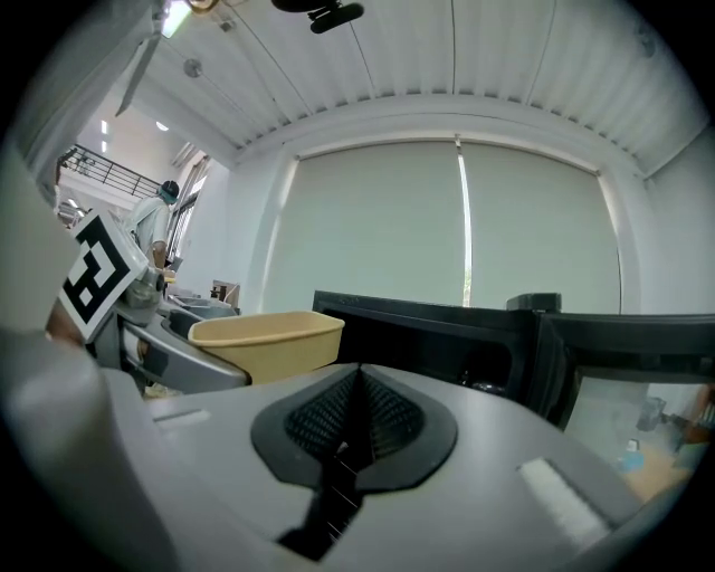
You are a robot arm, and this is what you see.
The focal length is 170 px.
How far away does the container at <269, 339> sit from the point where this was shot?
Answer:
0.13 metres
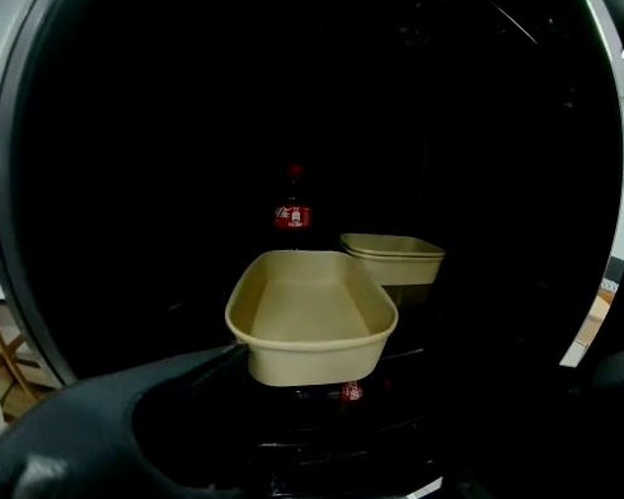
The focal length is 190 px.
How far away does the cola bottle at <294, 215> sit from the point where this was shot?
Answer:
0.26 metres
